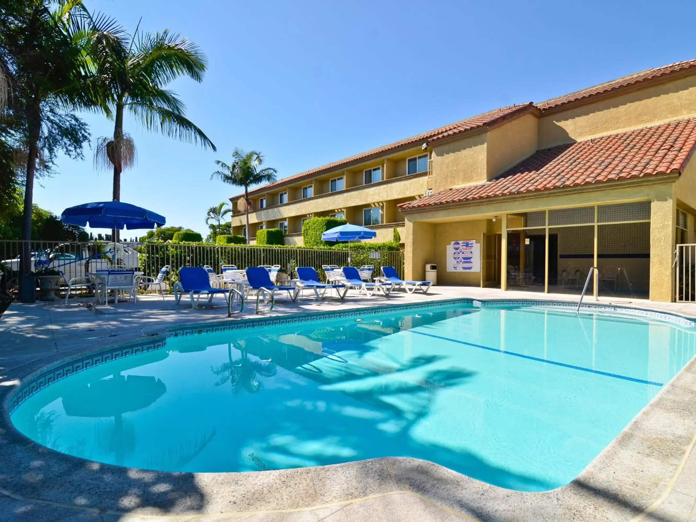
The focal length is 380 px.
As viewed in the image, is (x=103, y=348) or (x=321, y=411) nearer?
(x=321, y=411)

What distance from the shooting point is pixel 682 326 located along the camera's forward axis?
8.46m

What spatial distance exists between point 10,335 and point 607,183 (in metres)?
14.5

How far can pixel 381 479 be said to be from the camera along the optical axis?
2.09 meters

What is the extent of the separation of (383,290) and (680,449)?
11488mm

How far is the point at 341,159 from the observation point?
96.6 feet

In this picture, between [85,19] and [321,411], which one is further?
[85,19]

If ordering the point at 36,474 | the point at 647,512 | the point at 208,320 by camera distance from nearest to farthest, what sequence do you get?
the point at 647,512
the point at 36,474
the point at 208,320

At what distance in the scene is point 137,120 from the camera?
44.7ft

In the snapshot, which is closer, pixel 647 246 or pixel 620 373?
pixel 620 373

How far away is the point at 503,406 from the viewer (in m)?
4.16

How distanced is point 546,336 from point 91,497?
26.0 ft

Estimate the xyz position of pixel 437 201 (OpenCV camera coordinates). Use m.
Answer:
(3.77, -2.48, 15.87)

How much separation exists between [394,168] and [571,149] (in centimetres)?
1063

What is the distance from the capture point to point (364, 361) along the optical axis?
5.94 m

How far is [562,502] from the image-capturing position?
187 cm

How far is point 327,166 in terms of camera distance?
2816 cm

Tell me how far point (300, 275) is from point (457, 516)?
1112cm

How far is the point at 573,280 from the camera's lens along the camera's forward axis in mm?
17212

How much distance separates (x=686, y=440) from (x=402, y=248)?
18.7 m

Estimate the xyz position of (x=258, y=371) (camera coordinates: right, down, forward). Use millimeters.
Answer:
(-1255, 1565, 5463)

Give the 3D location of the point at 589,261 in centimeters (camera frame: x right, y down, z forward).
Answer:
(1093, 2, 1689)

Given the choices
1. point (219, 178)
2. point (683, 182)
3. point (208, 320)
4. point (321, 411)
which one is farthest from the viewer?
point (219, 178)
